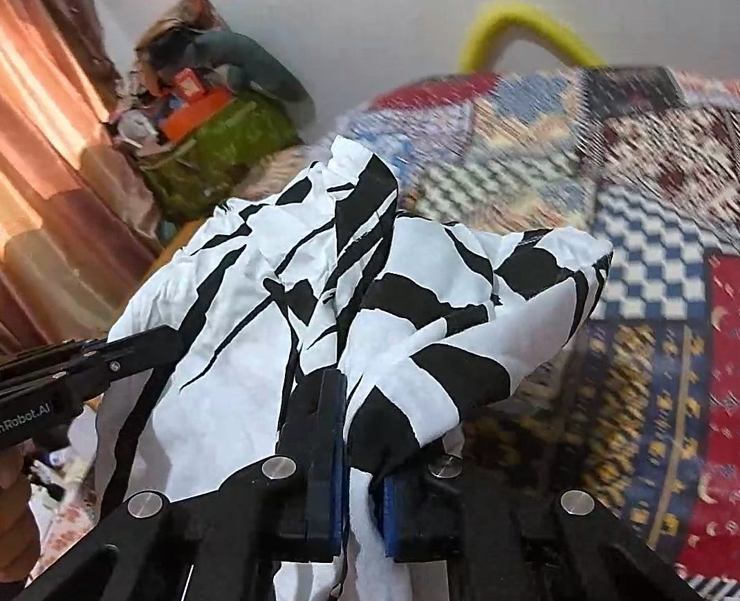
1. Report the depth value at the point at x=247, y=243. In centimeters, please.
20.2 centimeters
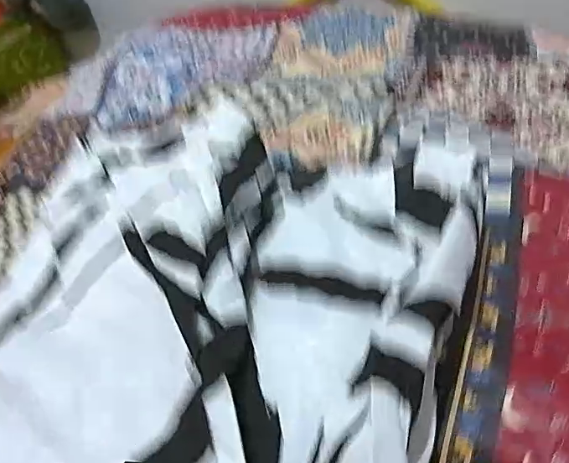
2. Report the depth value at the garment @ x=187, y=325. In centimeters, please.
19.1 centimeters
